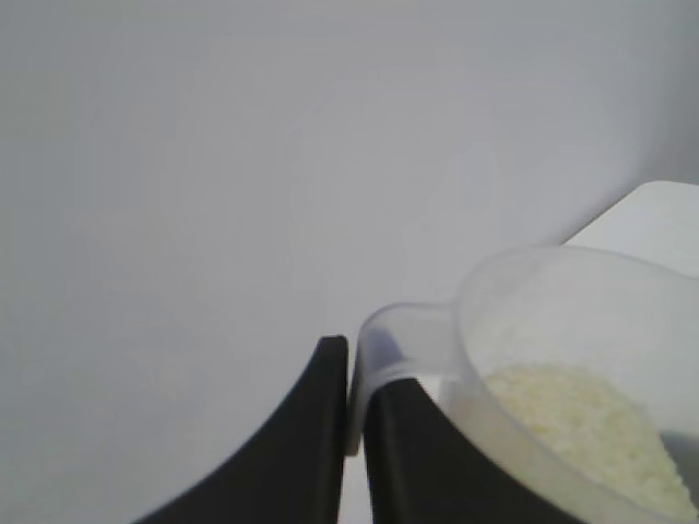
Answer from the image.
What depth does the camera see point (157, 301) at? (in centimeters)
approx. 36.5 centimetres
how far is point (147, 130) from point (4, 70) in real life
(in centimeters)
approx. 7.4 centimetres
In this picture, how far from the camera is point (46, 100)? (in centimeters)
approx. 29.7 centimetres
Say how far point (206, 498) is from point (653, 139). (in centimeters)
approx. 77.3 centimetres
